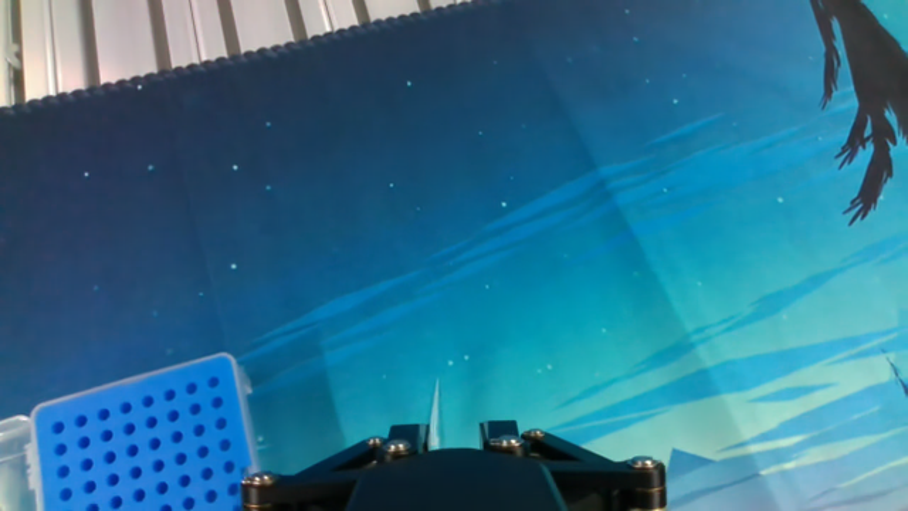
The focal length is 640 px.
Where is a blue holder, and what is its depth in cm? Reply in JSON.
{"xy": [144, 440], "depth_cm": 26.3}
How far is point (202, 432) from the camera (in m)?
0.27
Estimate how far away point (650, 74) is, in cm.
39.9
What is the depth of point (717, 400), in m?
0.32
